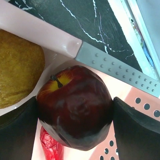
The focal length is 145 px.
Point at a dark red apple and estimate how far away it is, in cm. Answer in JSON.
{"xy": [76, 103], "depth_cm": 10.7}
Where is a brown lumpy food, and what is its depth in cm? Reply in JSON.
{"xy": [3, 68], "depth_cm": 10.2}
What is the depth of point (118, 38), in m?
0.176
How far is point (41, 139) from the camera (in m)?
0.166
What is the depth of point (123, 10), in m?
0.179
